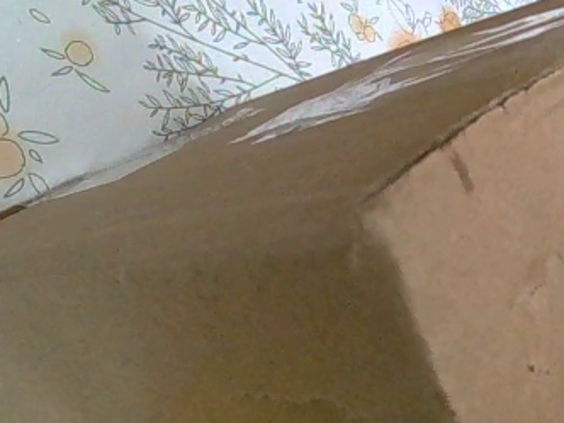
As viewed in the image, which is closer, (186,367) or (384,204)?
(384,204)

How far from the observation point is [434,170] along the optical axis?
59 millimetres

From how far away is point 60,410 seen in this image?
111 millimetres

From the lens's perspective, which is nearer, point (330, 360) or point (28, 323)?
point (330, 360)

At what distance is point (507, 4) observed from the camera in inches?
16.82

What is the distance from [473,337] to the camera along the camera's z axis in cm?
6.0

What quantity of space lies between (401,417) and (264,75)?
8.83 inches

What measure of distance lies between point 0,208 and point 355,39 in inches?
7.12

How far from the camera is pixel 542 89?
2.99 inches

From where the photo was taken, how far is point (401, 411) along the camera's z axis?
0.059m

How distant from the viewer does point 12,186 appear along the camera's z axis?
0.652 feet

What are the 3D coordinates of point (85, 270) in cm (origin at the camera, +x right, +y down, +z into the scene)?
(-2.4, 0.7, 8.5)

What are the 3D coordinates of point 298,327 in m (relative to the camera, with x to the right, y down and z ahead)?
(0.002, 0.011, 0.062)

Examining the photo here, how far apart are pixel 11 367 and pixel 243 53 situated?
6.85 inches

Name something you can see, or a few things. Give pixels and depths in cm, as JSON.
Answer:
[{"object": "box", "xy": [342, 384], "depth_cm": 6.2}]

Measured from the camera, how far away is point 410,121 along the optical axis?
0.078 metres

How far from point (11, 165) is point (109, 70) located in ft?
0.151
